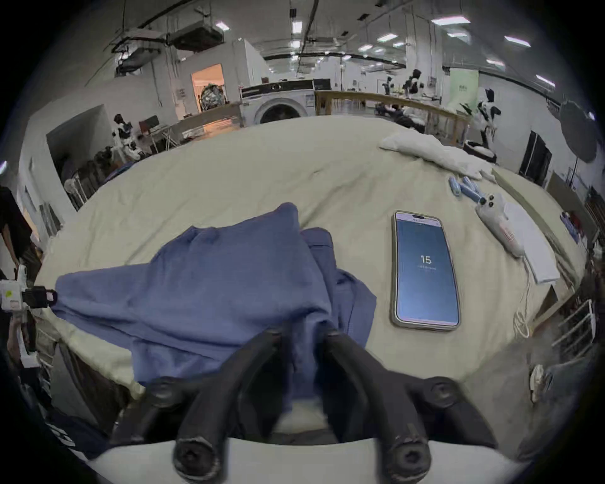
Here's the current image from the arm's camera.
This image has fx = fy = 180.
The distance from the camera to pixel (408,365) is 108 mm.
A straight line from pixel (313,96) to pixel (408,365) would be 1664 mm long.
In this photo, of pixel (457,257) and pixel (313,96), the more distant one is pixel (313,96).
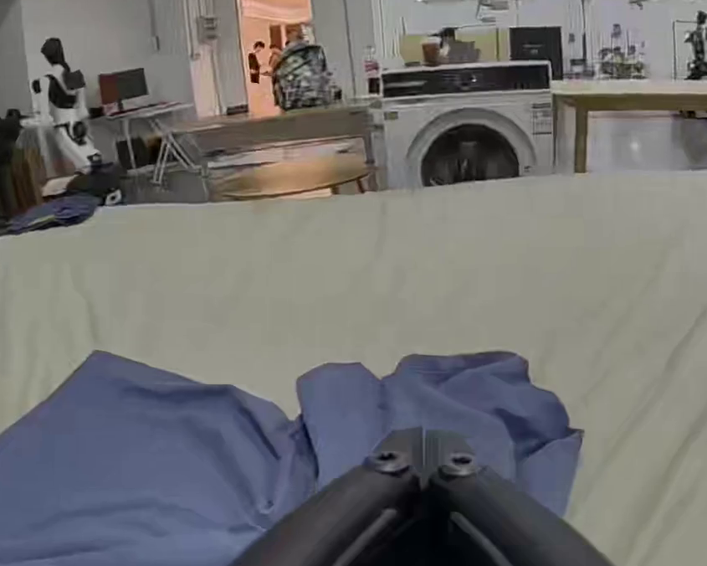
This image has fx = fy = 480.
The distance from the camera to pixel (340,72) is 6260 mm.
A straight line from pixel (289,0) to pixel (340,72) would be 1429 mm long.
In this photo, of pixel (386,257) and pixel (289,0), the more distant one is pixel (289,0).
